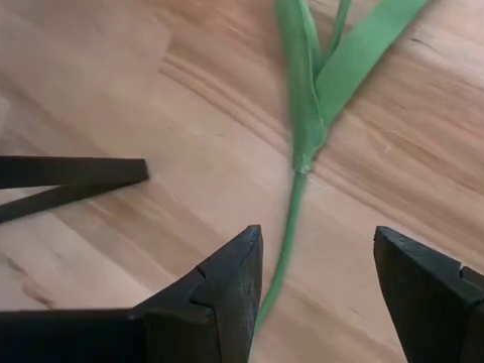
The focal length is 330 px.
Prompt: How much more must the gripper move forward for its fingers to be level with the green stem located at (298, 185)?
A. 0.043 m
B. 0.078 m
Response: A

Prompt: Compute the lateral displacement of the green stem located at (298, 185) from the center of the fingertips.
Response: left: 0.008 m

